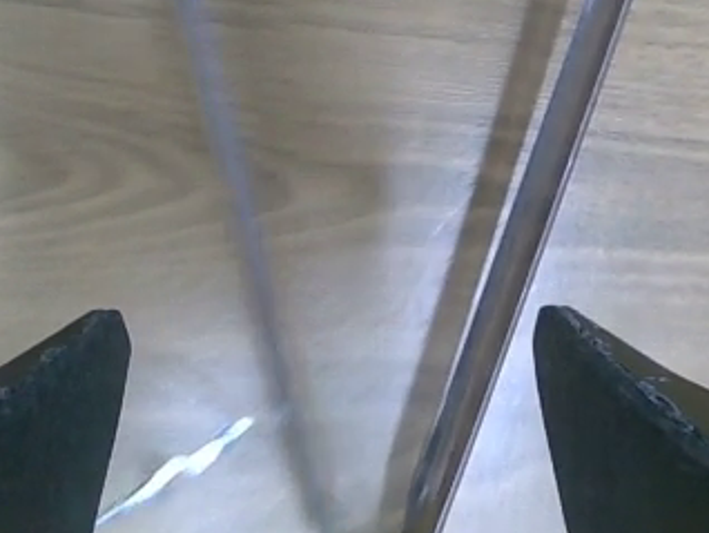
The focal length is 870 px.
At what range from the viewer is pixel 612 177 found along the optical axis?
21.4 cm

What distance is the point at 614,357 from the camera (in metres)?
0.12

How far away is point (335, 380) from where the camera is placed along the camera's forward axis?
218 mm

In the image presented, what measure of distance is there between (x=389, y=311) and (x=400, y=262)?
13mm

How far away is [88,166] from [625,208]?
0.13 metres

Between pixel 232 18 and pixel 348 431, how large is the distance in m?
0.10

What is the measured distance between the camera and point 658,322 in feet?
0.74

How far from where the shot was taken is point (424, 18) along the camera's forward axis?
0.20 meters

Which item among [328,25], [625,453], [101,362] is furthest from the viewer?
[328,25]

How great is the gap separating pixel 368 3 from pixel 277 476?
0.12 metres

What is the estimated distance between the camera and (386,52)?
0.20 m

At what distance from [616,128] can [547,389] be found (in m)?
0.09

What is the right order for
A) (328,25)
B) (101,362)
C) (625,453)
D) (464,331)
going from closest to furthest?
1. (625,453)
2. (101,362)
3. (328,25)
4. (464,331)

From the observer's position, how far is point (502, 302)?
21.8 centimetres

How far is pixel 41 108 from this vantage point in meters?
0.19

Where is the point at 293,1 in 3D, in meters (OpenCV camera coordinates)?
(-0.014, -0.060, 0.194)

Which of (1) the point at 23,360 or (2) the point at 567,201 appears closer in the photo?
(1) the point at 23,360

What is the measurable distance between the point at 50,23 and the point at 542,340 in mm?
126

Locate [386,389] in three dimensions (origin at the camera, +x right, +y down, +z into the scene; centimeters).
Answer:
(0.8, 3.1, 22.1)

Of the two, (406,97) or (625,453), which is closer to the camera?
(625,453)

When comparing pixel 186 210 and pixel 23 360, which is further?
pixel 186 210

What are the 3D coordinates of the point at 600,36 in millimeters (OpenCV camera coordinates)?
(58, -54, 205)

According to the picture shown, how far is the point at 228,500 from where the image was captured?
0.22m
